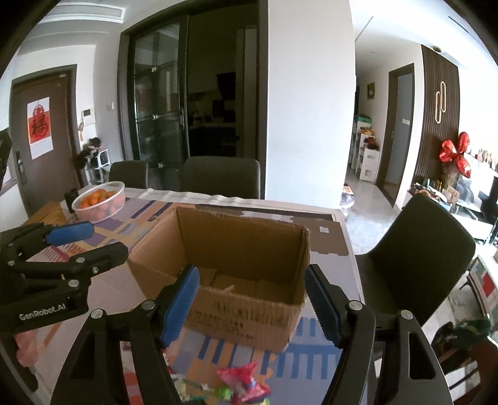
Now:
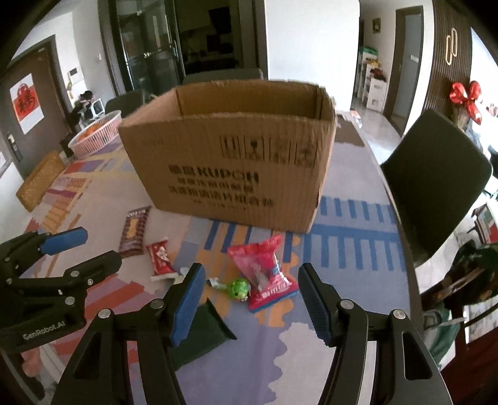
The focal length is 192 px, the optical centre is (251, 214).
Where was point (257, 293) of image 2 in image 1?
[238, 398]
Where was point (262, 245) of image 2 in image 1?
[242, 369]
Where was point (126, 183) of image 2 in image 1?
[127, 276]
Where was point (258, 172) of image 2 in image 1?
[242, 324]
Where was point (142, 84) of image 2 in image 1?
[147, 143]
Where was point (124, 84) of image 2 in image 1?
[131, 140]
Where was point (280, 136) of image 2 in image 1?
[259, 313]
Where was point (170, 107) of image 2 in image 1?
[171, 230]
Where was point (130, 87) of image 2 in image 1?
[136, 145]
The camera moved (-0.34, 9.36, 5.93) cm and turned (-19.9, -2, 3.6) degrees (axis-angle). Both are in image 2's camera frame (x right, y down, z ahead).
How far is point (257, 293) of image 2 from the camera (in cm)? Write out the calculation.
In image 1: (238, 398)
Lens distortion: too large to triangulate
Estimated depth ≈ 18.0 cm
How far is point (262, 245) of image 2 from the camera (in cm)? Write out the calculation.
In image 1: (242, 369)
Lens distortion: too large to triangulate
Estimated depth ≈ 19.1 cm
